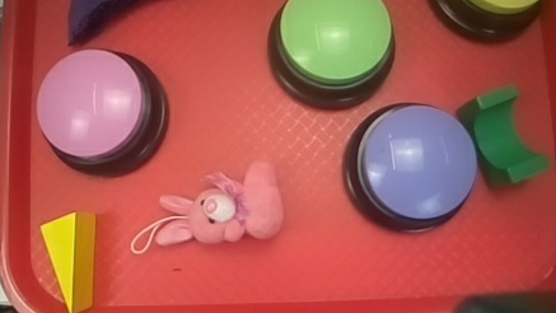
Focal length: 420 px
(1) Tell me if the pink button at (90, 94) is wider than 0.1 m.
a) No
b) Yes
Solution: a) No
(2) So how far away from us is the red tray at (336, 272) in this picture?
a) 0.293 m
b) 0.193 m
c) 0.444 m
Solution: a) 0.293 m
